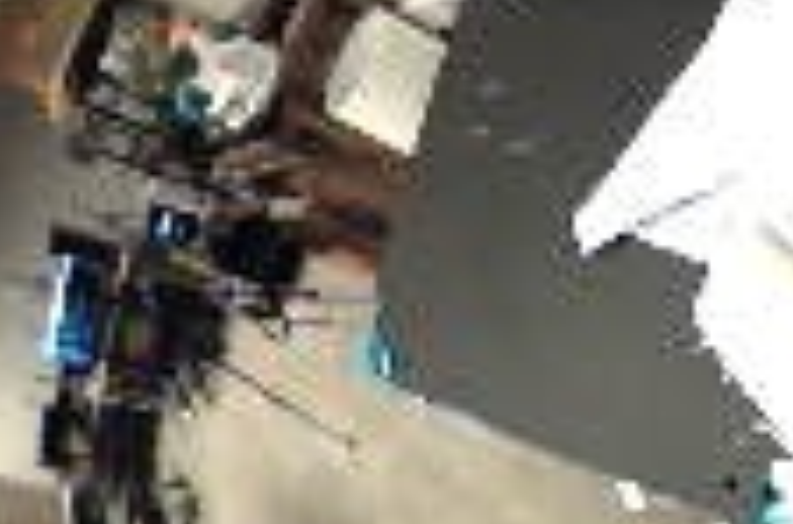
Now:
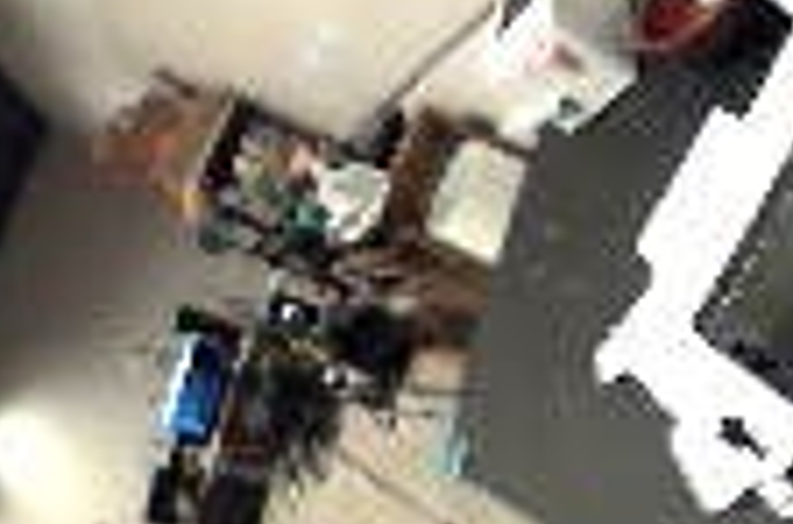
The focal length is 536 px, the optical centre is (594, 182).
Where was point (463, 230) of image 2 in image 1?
[362, 112]
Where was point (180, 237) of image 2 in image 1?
[48, 146]
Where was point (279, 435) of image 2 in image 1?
[166, 357]
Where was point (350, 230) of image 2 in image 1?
[234, 116]
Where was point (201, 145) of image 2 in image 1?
[67, 36]
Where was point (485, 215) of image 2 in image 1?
[387, 96]
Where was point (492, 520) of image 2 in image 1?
[400, 433]
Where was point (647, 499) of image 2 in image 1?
[658, 389]
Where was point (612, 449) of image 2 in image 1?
[601, 333]
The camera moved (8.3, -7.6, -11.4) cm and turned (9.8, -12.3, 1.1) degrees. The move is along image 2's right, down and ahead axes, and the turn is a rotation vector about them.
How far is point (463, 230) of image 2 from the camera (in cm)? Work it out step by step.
In image 1: (362, 112)
Lens distortion: too large to triangulate
Depth by eye ≈ 137.8 cm
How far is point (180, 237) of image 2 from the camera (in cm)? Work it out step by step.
In image 1: (48, 146)
Lens distortion: too large to triangulate
Depth by eye ≈ 501.0 cm
